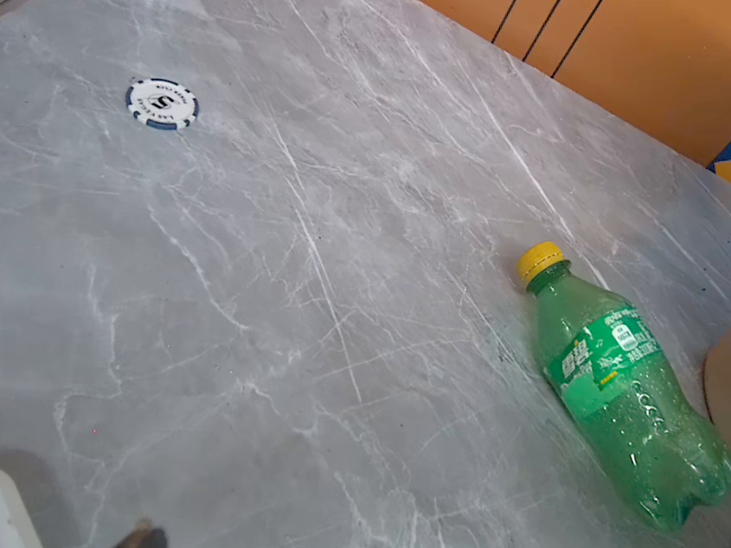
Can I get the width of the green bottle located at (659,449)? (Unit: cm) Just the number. 5.9
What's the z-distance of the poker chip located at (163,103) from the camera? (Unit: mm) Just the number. 354
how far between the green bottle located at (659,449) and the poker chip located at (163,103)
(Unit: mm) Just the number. 336
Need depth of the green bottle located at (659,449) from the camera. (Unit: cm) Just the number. 29.6
